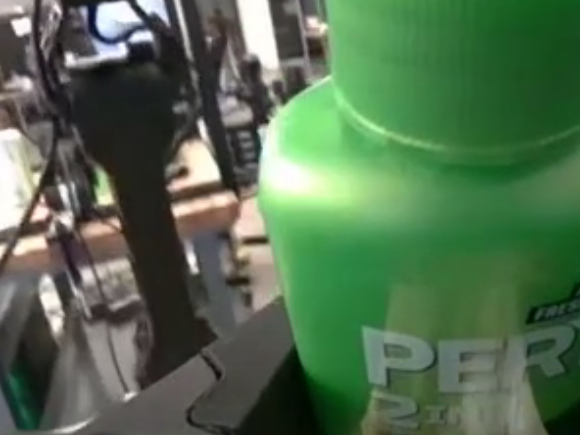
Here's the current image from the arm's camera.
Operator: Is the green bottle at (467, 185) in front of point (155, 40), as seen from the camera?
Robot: Yes.
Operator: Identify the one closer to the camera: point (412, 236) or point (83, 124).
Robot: Point (412, 236).
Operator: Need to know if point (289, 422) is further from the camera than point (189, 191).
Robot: No.
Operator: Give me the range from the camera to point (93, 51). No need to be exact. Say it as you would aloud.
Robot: Forty-nine centimetres.
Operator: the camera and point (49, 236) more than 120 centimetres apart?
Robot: Yes.
